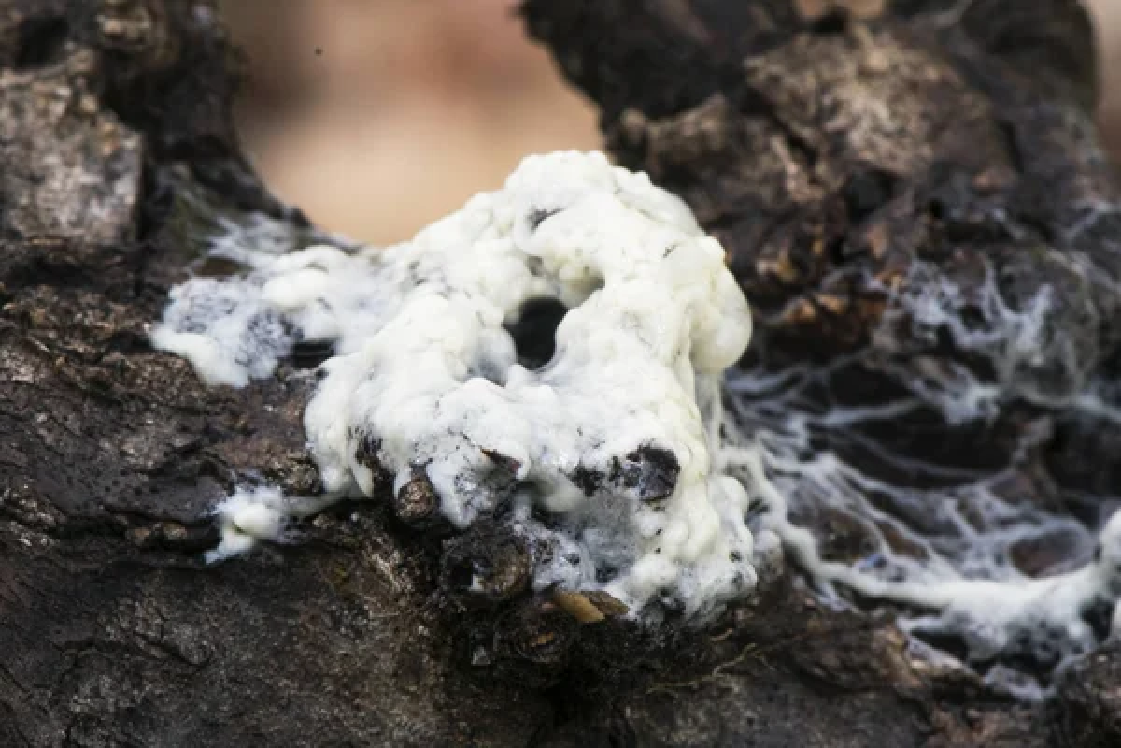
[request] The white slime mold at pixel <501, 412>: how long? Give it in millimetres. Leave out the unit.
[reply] 50
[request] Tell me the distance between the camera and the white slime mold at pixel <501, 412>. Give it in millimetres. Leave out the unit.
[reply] 146
